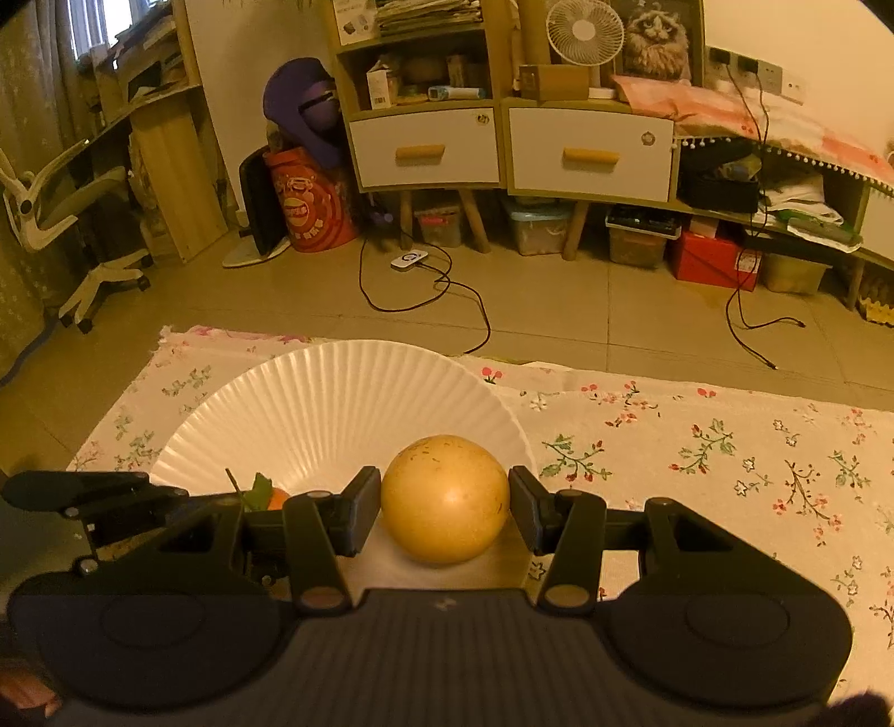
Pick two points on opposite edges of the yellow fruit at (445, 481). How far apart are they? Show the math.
Actual size ≈ 4.5 cm
Edge pixels: (445, 435), (445, 564)
Apparent size = 564 − 435 = 129 px
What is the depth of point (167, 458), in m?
0.207
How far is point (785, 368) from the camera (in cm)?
65.2
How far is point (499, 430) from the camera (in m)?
0.200
